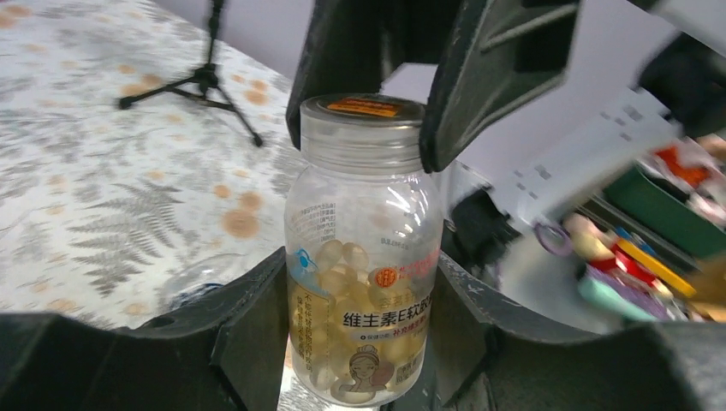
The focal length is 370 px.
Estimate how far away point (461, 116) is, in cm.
10.0
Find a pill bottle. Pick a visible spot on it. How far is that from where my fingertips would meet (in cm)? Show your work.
Where the fingertips would meet: pixel (359, 255), depth ≈ 14.9 cm
Pill bottle: pixel (364, 210), depth ≈ 9.8 cm
Ahead = object depth − fingertip depth = 9.8 − 14.9 = -5.1 cm
Right of the fingertips ≈ 0.2 cm
Down from the fingertips ≈ -1.9 cm
Straight-line distance = √(ahead² + right² + down²) = √((-5.1)² + 0.2² + (-1.9)²) = 5.4 cm
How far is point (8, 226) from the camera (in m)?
0.35
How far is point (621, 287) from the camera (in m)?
0.69
